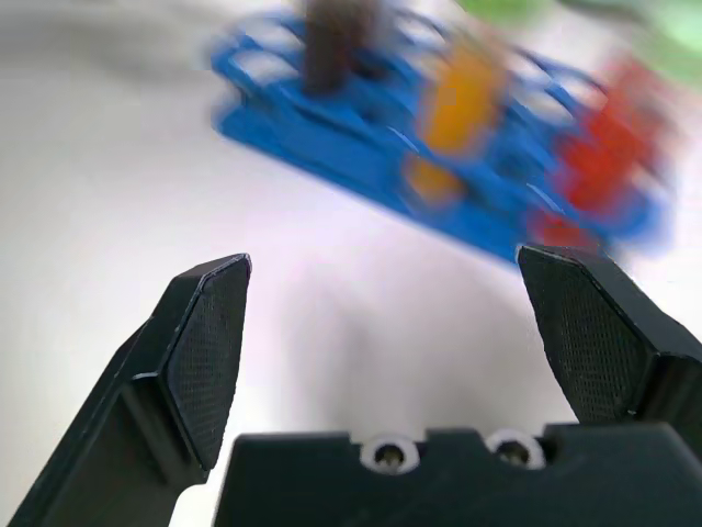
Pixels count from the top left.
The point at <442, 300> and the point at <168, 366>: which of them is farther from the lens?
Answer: The point at <442, 300>
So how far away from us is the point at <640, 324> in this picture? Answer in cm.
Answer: 6.4 centimetres
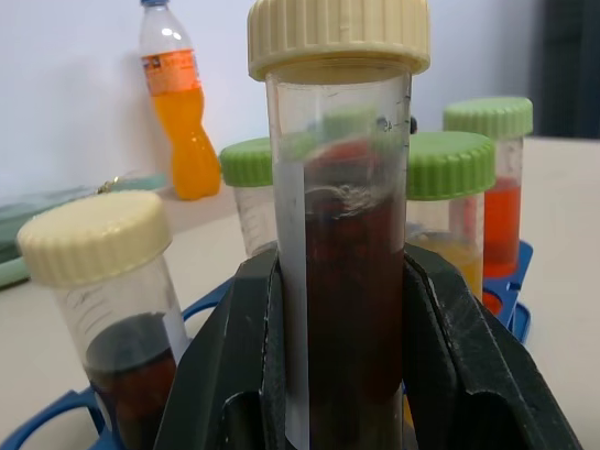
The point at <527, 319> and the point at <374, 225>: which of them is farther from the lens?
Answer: The point at <527, 319>
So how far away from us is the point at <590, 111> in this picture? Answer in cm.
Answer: 96.8 centimetres
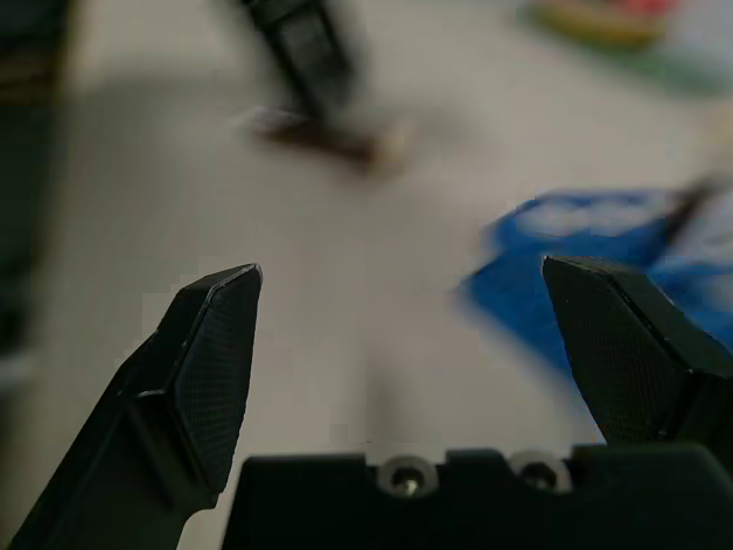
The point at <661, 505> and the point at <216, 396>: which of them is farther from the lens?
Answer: The point at <216, 396>
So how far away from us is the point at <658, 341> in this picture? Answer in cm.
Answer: 6.7 centimetres
